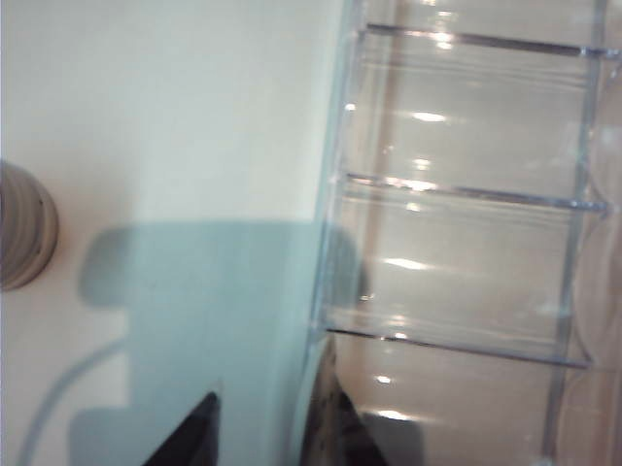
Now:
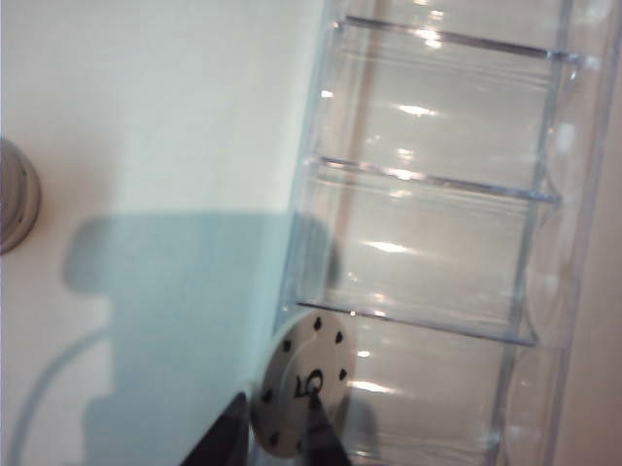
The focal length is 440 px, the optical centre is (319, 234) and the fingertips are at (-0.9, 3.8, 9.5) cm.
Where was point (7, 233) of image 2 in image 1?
[25, 265]
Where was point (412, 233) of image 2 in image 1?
[446, 249]
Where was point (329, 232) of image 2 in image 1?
[358, 251]
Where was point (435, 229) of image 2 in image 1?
[471, 244]
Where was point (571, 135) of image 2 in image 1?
[615, 137]
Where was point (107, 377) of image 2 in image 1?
[123, 391]
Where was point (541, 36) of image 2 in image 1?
[575, 33]
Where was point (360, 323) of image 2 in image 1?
[393, 348]
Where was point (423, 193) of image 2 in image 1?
[455, 206]
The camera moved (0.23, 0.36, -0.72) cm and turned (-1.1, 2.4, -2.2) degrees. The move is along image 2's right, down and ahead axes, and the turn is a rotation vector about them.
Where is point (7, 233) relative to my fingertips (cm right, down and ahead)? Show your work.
Match in image 1: (25, 265)
Lens distortion: small
Corrected for the turn = (25, 265) rotated by (1.1, -2.4, 2.2) degrees = (-3, 245)
Shift in y = 245 - 233 = 12 px
Pixels from centre = 245 - 234 = 11 px
Depth = (focal length * move down - pixels from centre * move ahead) / shift = (440 * 0.36 - 11 * (-0.72)) / 12 = (158.4 - (-7.92)) / 12 = 166.32 / 12 = 13.9 cm
Right of the camera = (x - centre x) * depth / focal length = (7 - 319) * 13.9 / 440 = -9.9 cm
Down from the camera = (y - centre y) * depth / focal length = (233 - 234) * 13.9 / 440 = 0.0 cm
Offset = (right, down, depth) - fingertips = (-9.9, 0.0, 13.9) - (-0.9, 3.8, 9.5) = (-9.0, -3.8, 4.4) cm
Would the fingertips close on that exact spot? no
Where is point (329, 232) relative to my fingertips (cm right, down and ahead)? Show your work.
Match in image 1: (358, 251)
Lens distortion: small
Corrected for the turn = (358, 251) rotated by (1.1, -2.4, 2.2) degrees = (339, 244)
Shift in y = 244 - 232 = 12 px
Pixels from centre = 244 - 234 = 10 px
Depth = (focal length * move down - pixels from centre * move ahead) / shift = (440 * 0.36 - 10 * (-0.72)) / 12 = (158.4 - (-7.2)) / 12 = 165.6 / 12 = 13.8 cm
Right of the camera = (x - centre x) * depth / focal length = (329 - 319) * 13.8 / 440 = 0.3 cm
Down from the camera = (y - centre y) * depth / focal length = (232 - 234) * 13.8 / 440 = -0.1 cm
Offset = (right, down, depth) - fingertips = (0.3, -0.1, 13.8) - (-0.9, 3.8, 9.5) = (1.2, -3.9, 4.3) cm
Would the fingertips close on that exact spot? no
